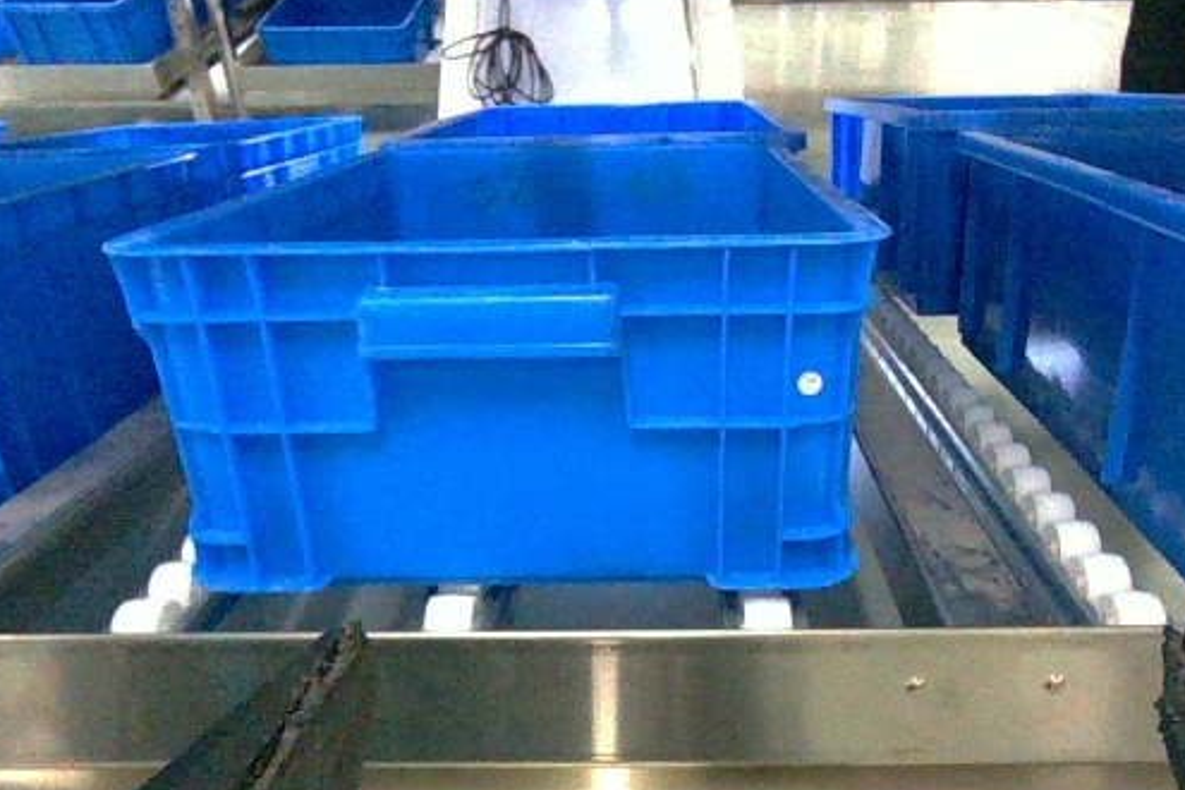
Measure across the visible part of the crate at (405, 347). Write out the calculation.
Actual size ≈ 29.4 cm
Endpoints: (152, 349), (858, 346)
Size in the image = √((858 − 152)² + (349 − 346)²) = 706 px
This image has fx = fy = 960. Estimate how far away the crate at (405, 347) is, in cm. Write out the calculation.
Distance = focal length × actual size ÷ size in the image = 960 × 29.4 ÷ 706 = 40.0 cm
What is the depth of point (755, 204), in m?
0.783
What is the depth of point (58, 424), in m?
0.587
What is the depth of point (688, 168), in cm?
77.7
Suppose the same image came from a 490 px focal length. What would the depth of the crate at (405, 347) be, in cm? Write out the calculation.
Distance = focal length × actual size ÷ size in the image = 490 × 29.4 ÷ 706 = 20.4 cm
